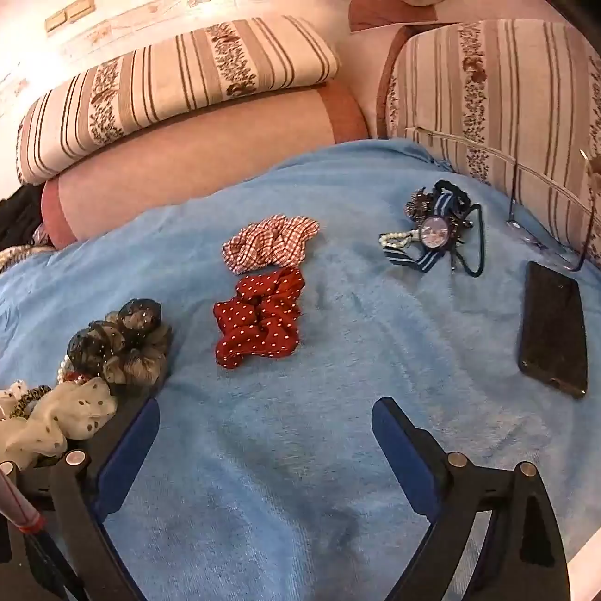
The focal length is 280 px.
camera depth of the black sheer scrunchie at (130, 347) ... 21 cm
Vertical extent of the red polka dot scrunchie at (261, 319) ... 3 cm
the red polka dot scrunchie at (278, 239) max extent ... 9 cm
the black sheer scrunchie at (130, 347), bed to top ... 5 cm
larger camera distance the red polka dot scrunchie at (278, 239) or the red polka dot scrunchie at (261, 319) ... The red polka dot scrunchie at (278, 239)
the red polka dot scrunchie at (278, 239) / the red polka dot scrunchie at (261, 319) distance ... 10 cm
